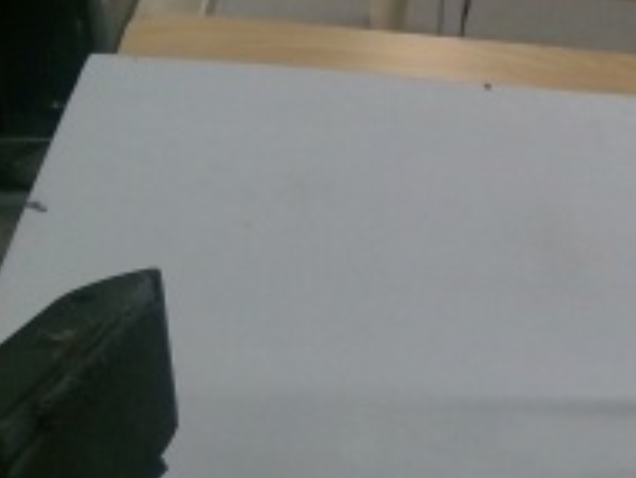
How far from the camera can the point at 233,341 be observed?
239mm

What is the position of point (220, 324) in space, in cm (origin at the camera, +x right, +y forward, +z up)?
(-3.1, 24.4, -2.8)

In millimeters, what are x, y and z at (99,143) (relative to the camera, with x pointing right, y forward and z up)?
(-88, 319, 39)

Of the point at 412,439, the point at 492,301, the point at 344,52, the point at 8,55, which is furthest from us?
the point at 8,55

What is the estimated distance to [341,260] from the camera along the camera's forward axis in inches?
10.74

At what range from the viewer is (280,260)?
0.270 metres

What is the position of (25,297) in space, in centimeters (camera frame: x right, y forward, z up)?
(-9.3, 24.8, -2.0)

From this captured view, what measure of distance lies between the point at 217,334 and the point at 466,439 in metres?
0.086

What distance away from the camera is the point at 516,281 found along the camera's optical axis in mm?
271

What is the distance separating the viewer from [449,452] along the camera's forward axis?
0.686 ft

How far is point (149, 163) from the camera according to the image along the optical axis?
310 mm

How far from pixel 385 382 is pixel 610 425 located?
0.074 m

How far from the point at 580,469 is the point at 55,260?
0.186 meters

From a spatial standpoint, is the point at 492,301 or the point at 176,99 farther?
the point at 176,99

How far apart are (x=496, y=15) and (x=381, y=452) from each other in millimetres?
2254

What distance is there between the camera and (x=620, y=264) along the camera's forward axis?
0.931ft

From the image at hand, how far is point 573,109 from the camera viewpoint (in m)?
0.381

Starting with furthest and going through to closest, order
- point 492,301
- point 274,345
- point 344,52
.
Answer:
1. point 344,52
2. point 492,301
3. point 274,345

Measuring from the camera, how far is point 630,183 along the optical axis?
330 mm

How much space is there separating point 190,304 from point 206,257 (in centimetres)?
2.4

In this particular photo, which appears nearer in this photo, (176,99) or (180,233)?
(180,233)

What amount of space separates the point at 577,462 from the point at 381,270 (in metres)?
0.099
